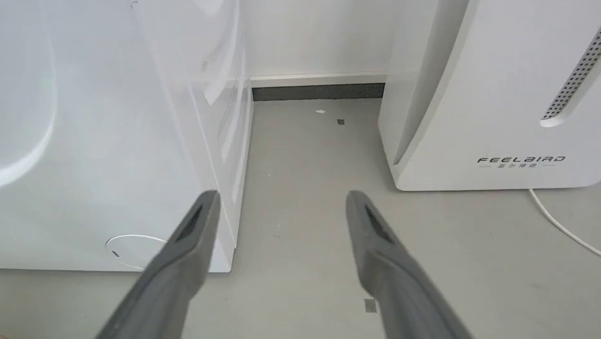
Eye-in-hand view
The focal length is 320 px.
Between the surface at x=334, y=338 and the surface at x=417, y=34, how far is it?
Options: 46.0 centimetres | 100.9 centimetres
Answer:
46.0 centimetres
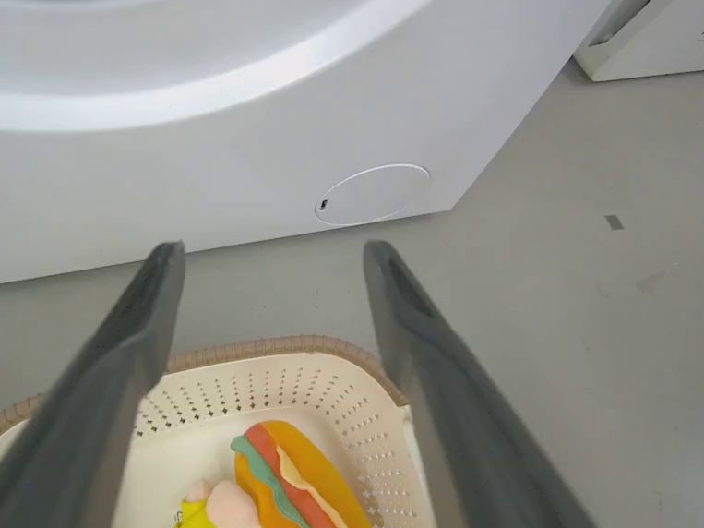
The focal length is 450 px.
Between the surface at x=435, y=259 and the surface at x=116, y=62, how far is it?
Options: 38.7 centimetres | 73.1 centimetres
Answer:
38.7 centimetres
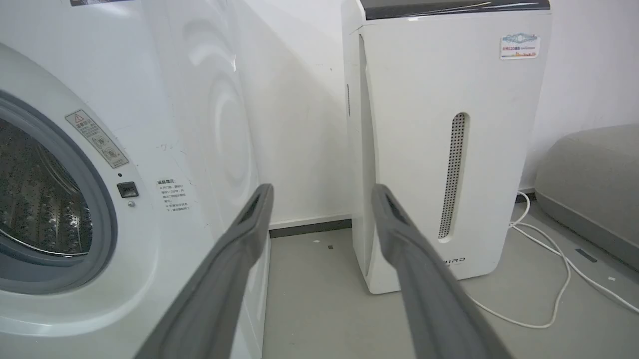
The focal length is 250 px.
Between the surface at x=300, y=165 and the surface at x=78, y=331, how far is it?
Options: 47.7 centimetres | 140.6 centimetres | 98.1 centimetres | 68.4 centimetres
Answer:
68.4 centimetres
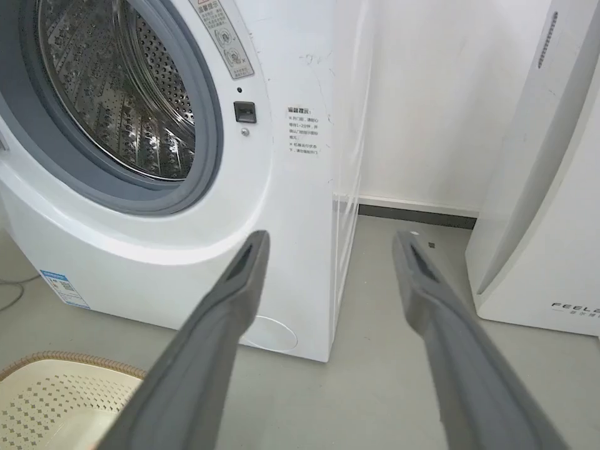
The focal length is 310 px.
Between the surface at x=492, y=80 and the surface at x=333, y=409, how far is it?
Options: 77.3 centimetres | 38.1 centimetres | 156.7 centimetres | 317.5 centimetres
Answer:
77.3 centimetres
